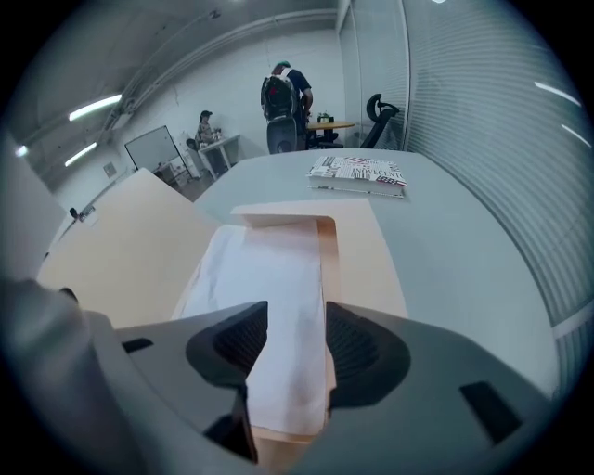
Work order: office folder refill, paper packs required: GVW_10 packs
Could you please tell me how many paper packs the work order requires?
GVW_10 packs.
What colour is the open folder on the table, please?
Pale beige.
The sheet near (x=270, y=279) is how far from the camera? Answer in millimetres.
It's 204 mm away.
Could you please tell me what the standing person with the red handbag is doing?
They carry a backpack, not a red handbag, and are standing by a table.
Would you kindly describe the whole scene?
A gripper is held over a table where an open folder holds white papers, with a thick book lying farther back. Behind the table is a room with white walls and ceiling lights, where one person stands wearing a backpack and another is near a desk. A whiteboard stands on the left, and a blind-like striped surface runs along the right.
